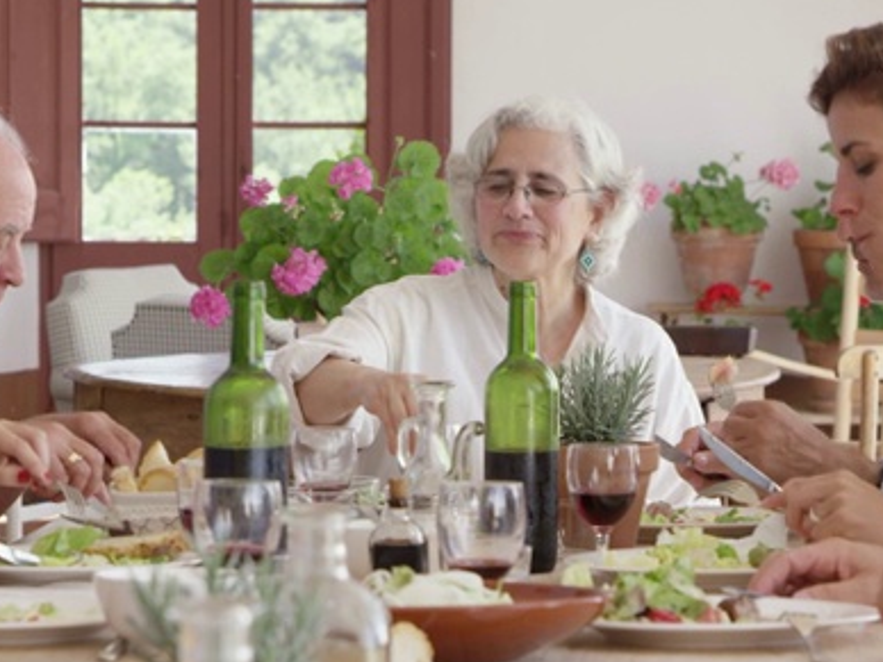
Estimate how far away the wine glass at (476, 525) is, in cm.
227.3
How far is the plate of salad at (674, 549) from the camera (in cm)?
264.8
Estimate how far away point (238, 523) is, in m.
2.029
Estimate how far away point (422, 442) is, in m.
2.770
